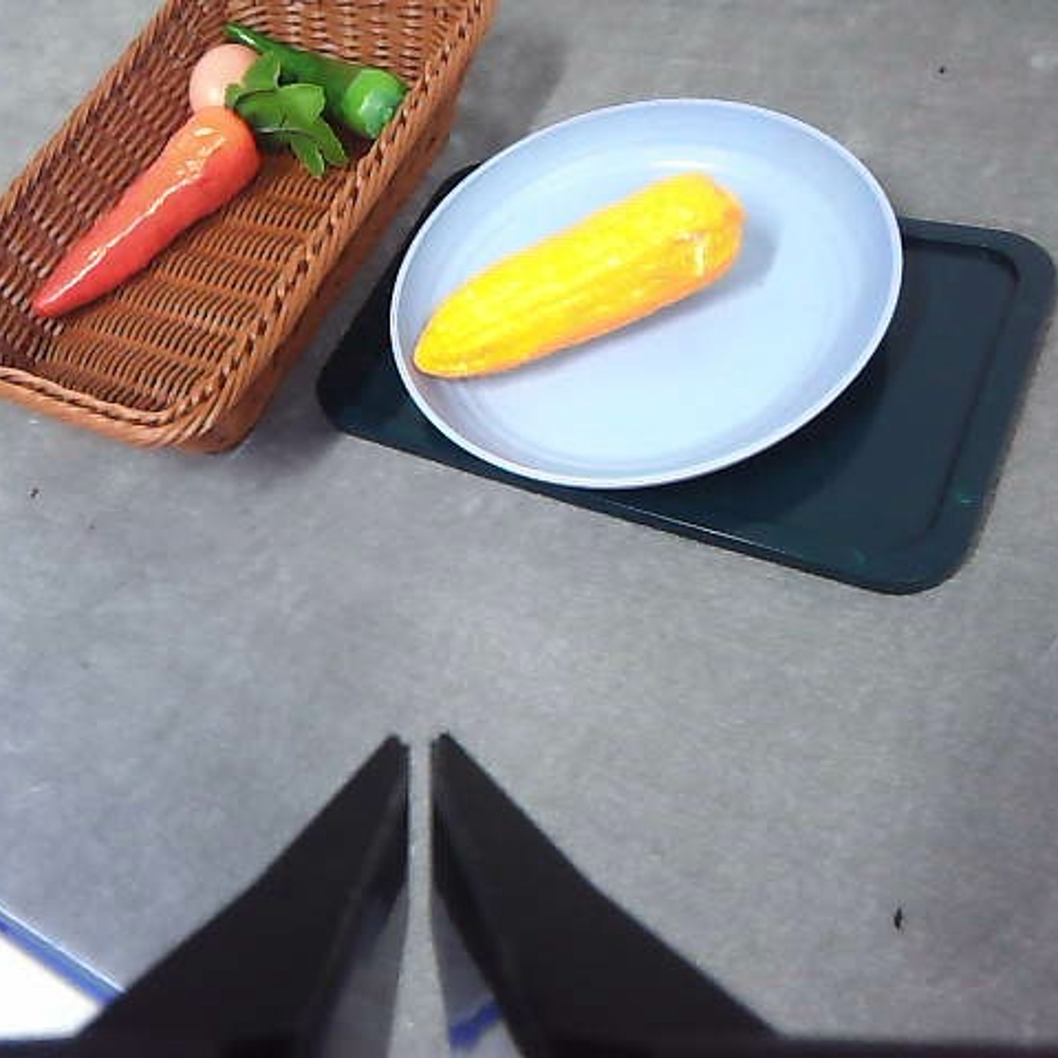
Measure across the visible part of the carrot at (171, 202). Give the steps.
Actual span ≈ 12.2 cm
Edge pixels: (78, 307), (244, 121)
Apparent span = √((244 − 78)² + (307 − 121)²) = 249 px
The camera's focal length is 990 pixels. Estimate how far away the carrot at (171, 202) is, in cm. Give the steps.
Depth = focal length × actual span / apparent span = 990 × 12.2 / 249 = 48.5 cm
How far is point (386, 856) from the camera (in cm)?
9.2
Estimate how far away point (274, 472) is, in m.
0.43
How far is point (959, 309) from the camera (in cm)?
37.9
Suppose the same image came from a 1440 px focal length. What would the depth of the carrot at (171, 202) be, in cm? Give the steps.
Depth = focal length × actual span / apparent span = 1440 × 12.2 / 249 = 70.6 cm
